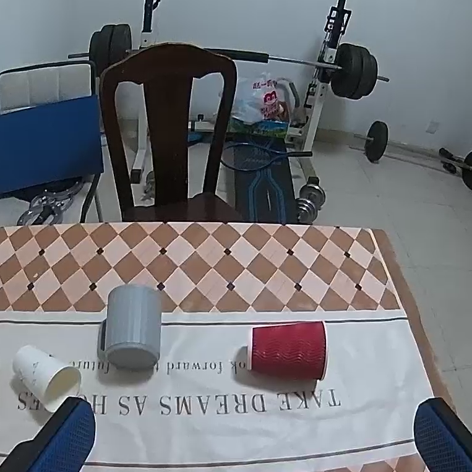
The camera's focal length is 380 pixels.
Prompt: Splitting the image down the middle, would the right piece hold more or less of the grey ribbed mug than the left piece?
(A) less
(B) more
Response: (A) less

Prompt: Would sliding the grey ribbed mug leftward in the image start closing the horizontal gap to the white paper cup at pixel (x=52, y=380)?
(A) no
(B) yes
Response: (B) yes

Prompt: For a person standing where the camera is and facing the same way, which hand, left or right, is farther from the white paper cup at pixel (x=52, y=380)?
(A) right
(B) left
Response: (A) right

